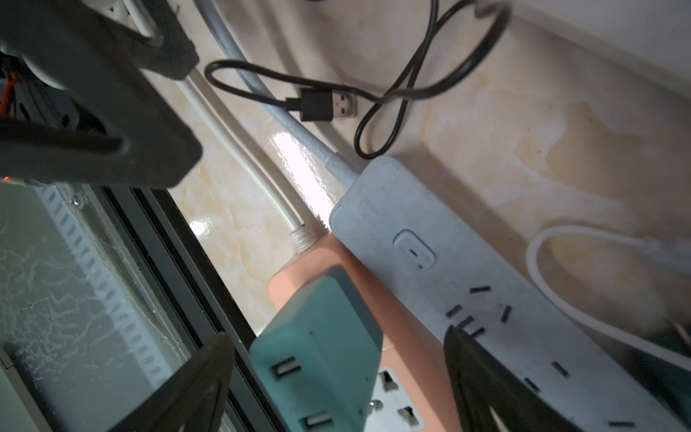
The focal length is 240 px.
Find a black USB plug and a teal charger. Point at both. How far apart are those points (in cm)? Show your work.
Black USB plug: pixel (320, 105), depth ≈ 11.9 cm
Teal charger: pixel (315, 353), depth ≈ 7.7 cm
Offset across the image ≈ 9.0 cm
Depth offset = 11.9 − 7.7 = 4.2 cm
Total distance = √(offset across the image² + depth offset²) = √(9.0² + 4.2²) = 9.9 cm
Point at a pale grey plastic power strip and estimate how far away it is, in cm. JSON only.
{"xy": [442, 270], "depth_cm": 10.6}
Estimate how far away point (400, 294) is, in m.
0.113
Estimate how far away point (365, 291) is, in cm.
11.6
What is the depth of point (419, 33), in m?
0.115
